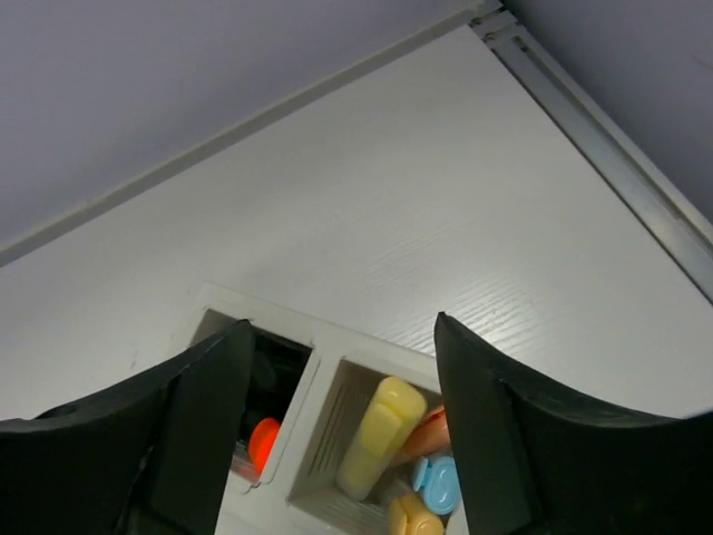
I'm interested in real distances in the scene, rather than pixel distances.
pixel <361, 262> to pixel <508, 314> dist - 13.3 centimeters.
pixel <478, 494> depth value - 9.8 centimeters.
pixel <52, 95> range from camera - 41.3 centimeters.
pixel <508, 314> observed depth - 34.8 centimeters.
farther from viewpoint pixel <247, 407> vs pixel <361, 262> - Pixel <361, 262>.
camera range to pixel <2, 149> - 43.6 centimeters.
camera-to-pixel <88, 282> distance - 46.1 centimeters.
